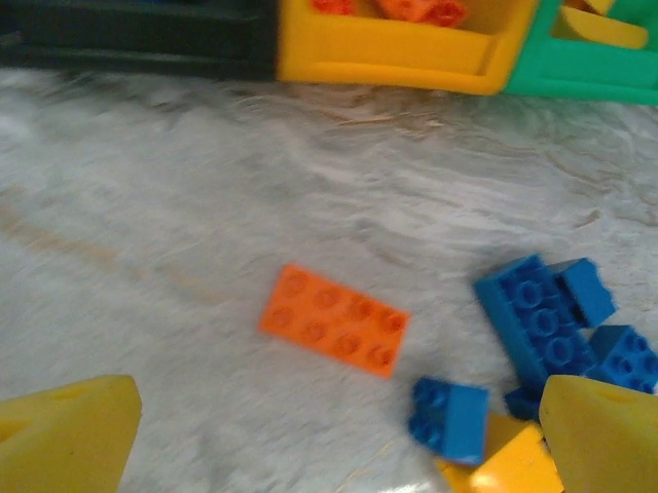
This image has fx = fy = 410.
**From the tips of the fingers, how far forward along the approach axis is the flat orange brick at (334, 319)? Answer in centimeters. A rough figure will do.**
Approx. 8 cm

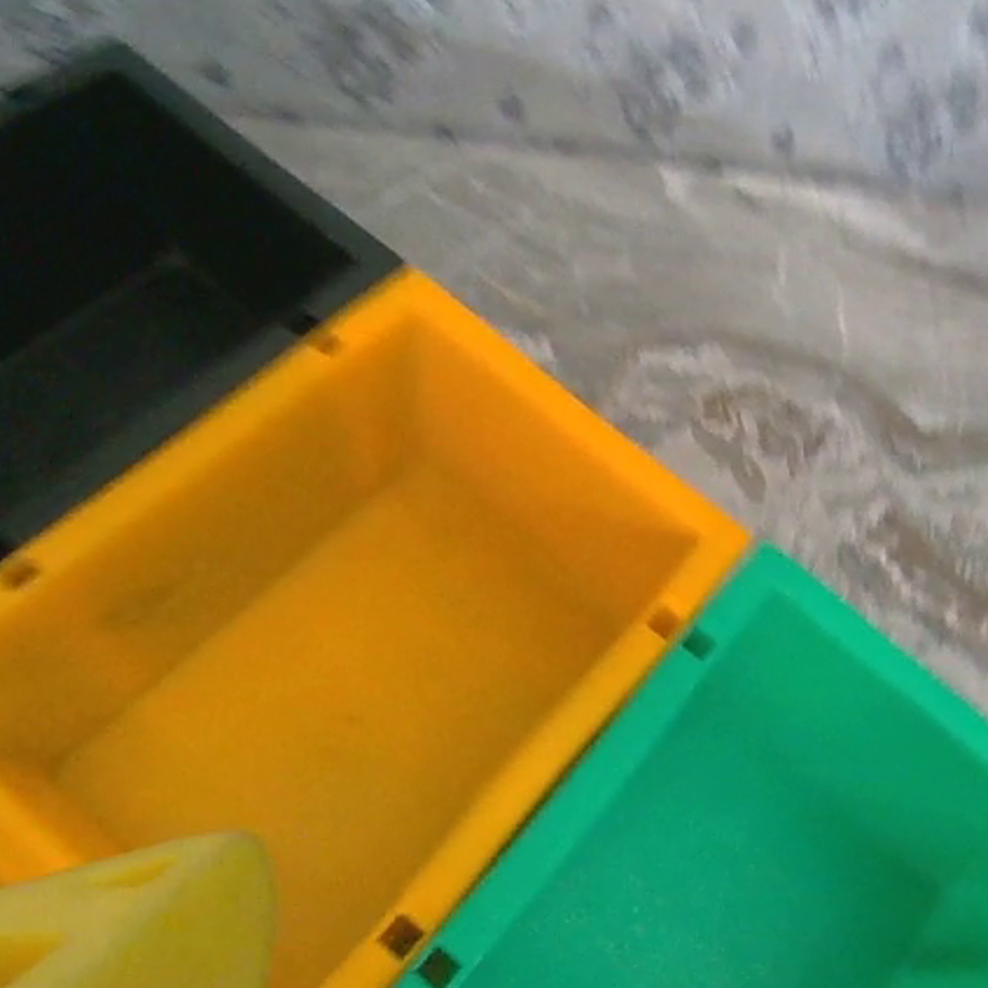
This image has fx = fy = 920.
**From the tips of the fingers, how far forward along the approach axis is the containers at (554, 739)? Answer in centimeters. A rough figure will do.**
Approx. 9 cm

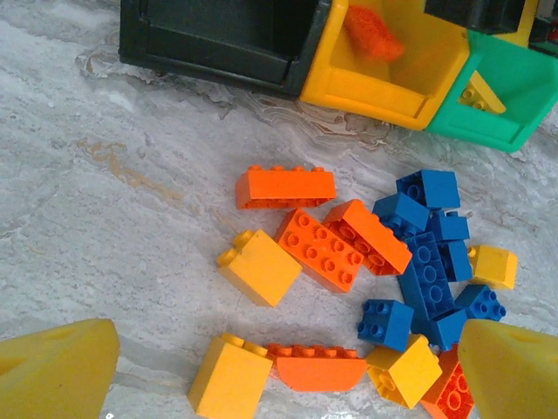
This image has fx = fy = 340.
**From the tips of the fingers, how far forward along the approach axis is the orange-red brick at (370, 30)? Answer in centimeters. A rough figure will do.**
Approx. 29 cm

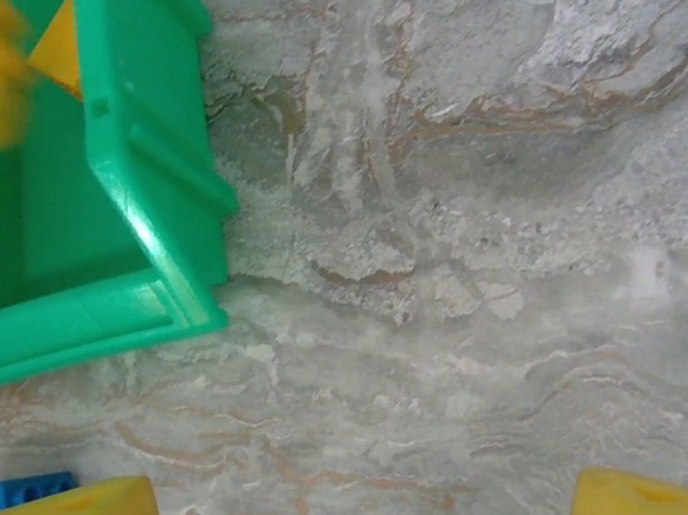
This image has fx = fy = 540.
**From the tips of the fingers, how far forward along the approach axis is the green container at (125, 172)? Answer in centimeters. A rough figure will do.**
Approx. 8 cm

